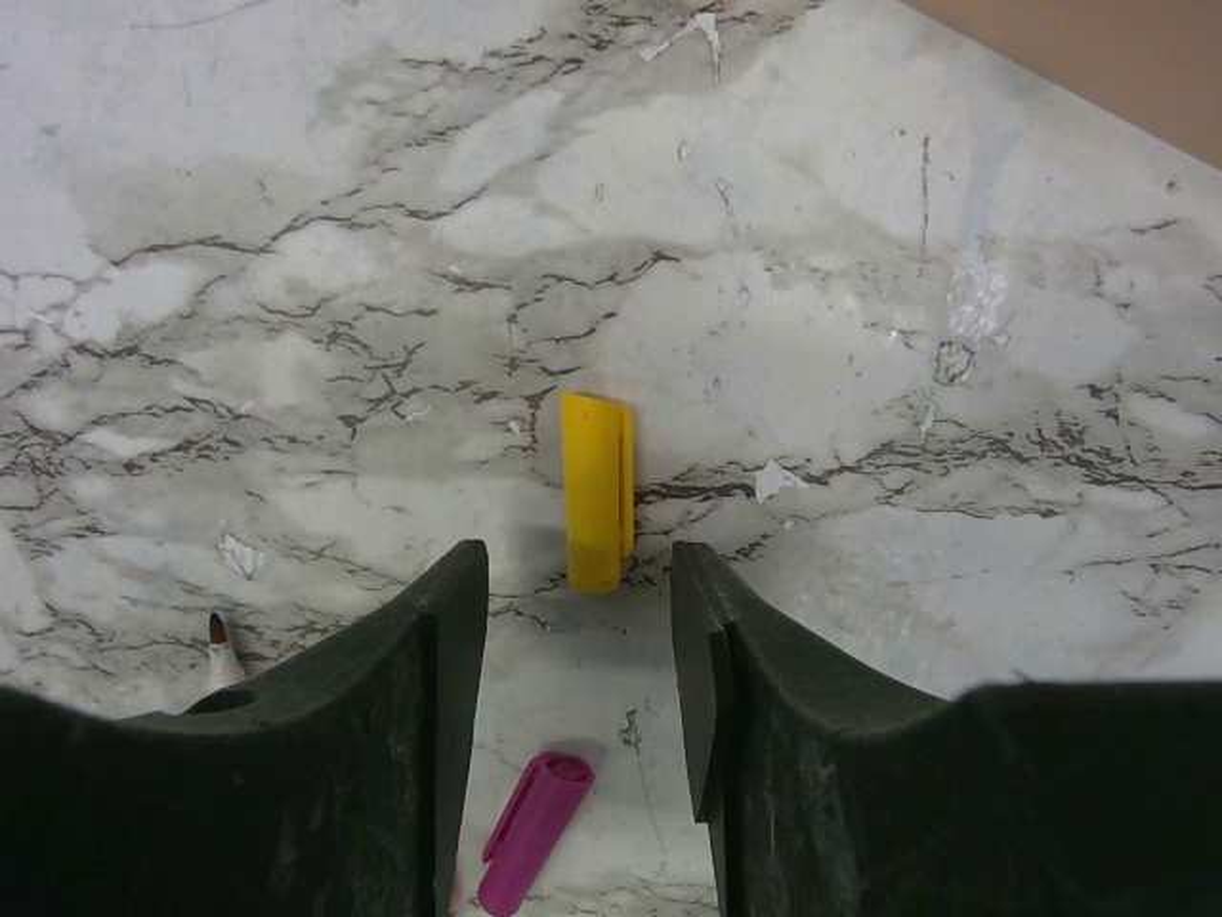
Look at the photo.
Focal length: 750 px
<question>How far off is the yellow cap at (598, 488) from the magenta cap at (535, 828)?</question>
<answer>Straight line: 8.0 centimetres.</answer>
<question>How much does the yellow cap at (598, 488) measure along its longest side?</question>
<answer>Maybe 4.2 centimetres.</answer>
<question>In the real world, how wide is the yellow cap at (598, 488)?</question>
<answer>1.5 centimetres or so.</answer>
